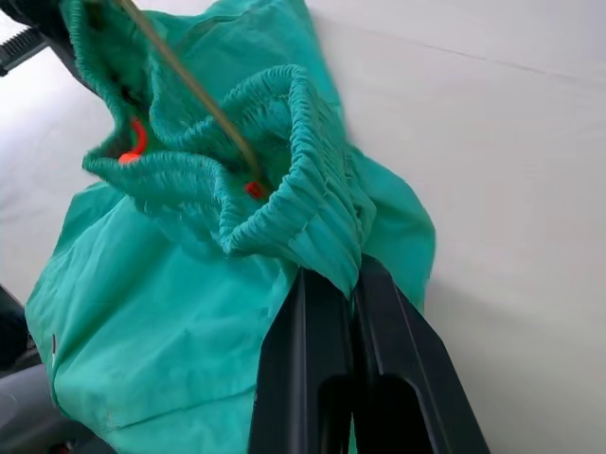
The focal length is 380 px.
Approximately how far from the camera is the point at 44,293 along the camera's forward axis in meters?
0.217

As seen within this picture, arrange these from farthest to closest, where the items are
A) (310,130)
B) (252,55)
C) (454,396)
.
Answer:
(252,55) > (310,130) > (454,396)

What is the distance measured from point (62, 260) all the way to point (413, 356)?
229mm

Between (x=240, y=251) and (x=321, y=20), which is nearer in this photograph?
(x=240, y=251)

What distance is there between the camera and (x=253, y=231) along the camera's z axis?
7.0cm

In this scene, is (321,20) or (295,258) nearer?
(295,258)

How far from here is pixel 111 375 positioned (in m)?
0.170

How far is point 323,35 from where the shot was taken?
1.193ft

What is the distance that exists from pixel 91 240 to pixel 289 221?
185 millimetres

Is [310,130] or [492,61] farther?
[492,61]

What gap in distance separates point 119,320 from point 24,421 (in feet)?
0.780

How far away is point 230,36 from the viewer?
290mm

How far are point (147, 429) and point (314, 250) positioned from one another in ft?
0.446

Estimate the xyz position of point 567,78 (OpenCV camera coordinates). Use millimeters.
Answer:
(217, -120, 300)

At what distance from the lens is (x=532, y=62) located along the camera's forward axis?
12.28 inches

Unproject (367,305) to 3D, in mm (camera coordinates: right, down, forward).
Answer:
(12, 14, 67)

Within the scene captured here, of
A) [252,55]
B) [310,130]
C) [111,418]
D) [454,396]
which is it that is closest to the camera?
[454,396]

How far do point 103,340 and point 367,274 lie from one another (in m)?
0.165

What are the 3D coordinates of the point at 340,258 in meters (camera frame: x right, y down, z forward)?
(0.008, 0.006, 0.071)

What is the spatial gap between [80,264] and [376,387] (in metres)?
0.202

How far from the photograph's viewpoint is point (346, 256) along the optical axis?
7.2 centimetres

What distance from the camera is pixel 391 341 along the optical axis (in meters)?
0.063

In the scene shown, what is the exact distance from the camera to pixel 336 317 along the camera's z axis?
2.54 inches
